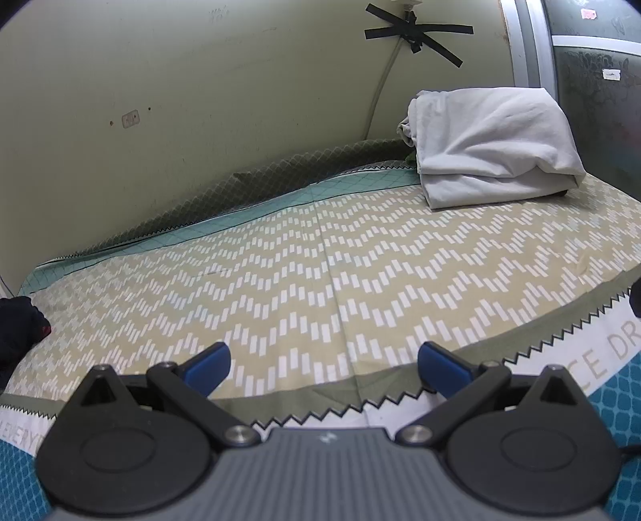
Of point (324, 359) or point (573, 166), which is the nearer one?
point (324, 359)

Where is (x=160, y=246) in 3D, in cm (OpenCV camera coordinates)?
(-23.5, -3.9, 37.4)

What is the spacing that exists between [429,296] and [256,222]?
0.238 meters

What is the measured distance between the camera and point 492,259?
0.626ft

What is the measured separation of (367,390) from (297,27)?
1.604ft

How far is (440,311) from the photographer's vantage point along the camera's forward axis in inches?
6.39

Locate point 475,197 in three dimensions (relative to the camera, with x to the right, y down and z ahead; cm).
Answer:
(14.6, -7.6, 26.3)

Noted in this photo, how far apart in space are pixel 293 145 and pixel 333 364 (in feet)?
1.278

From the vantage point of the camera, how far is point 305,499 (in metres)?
0.041

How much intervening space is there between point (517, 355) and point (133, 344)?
25.8 centimetres

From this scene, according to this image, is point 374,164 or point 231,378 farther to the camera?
point 374,164

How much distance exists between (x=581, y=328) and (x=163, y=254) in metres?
0.415

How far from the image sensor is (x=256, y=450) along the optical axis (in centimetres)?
5.3

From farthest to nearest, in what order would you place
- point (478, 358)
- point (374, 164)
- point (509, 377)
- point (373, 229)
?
point (374, 164) > point (373, 229) > point (478, 358) > point (509, 377)

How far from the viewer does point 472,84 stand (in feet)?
1.394

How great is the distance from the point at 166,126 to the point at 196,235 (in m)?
0.205

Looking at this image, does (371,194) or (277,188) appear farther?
(277,188)

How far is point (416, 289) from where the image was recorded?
0.601 feet

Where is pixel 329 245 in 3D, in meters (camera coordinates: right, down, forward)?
(0.001, -0.024, 0.256)

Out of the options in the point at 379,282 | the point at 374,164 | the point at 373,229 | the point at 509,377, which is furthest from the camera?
the point at 374,164

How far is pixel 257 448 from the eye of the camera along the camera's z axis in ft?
0.178

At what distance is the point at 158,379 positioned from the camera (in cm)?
7.6

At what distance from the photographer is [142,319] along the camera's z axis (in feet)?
0.726
